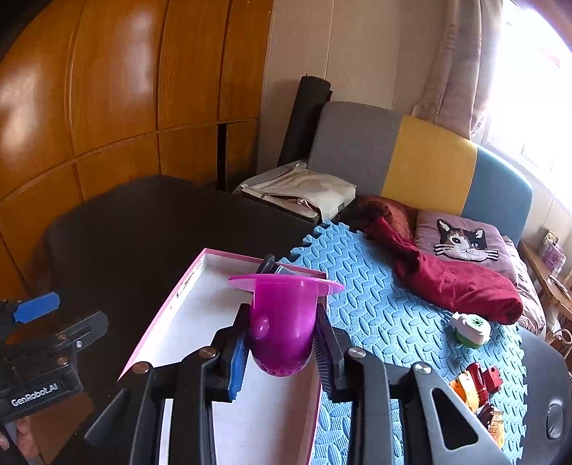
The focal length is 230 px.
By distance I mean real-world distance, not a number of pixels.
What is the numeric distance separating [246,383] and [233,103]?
1305 millimetres

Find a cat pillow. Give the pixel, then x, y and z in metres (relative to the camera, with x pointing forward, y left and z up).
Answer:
[461,239], at (0.607, -0.613, -0.010)

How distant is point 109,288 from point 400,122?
1116 mm

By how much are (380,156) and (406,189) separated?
0.598ft

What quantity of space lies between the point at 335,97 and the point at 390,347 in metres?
1.263

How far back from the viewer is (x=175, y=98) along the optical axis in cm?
77.8

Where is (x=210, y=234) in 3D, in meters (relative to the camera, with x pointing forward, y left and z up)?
(0.443, 0.154, -0.003)

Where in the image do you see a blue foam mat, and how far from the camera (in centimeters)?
[377, 313], 29.7 centimeters

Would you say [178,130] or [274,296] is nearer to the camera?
[274,296]

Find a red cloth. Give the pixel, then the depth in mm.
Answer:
(450, 283), 322 mm

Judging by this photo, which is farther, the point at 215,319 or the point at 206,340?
the point at 215,319

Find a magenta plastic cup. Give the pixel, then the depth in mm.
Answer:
(282,320), 90 mm

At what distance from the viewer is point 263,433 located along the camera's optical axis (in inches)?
5.79

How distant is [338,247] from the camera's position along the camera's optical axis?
42.6 cm

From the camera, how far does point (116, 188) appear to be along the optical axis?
64.4 centimetres

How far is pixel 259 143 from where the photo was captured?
1456 mm

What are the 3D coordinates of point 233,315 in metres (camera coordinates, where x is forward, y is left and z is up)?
(0.266, 0.067, -0.104)

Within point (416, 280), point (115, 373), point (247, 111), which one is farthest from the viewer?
point (247, 111)

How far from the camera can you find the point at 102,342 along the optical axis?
0.653ft

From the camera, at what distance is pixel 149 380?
0.056 m

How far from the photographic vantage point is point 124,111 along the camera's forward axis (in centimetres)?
59.8
